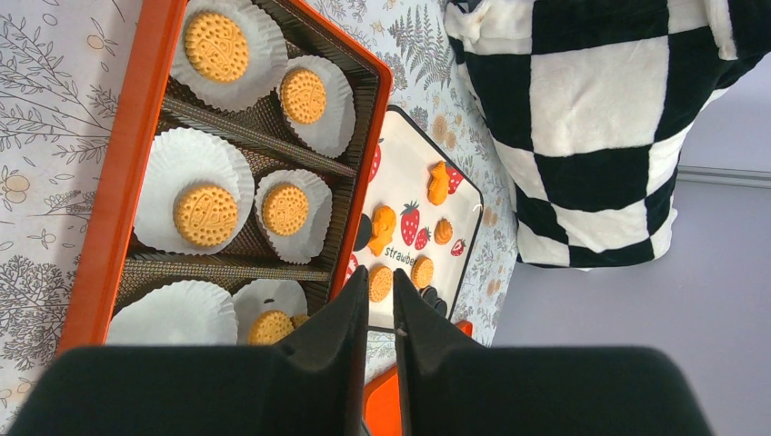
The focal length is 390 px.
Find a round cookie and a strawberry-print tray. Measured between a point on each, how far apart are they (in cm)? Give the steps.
Round cookie: at (205, 211), depth ≈ 30.0 cm
Strawberry-print tray: at (408, 153), depth ≈ 52.4 cm
Offset across the image ≈ 18.8 cm
Depth offset = 52.4 - 30.0 = 22.4 cm
Total distance = √(offset across the image² + depth offset²) = √(18.8² + 22.4²) = 29.2 cm
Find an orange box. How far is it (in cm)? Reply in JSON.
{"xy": [314, 36], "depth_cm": 33.2}
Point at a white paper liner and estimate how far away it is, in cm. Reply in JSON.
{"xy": [231, 95], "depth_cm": 30.6}
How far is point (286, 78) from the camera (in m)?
0.34
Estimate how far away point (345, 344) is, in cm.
7.9
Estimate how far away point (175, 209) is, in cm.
29.0
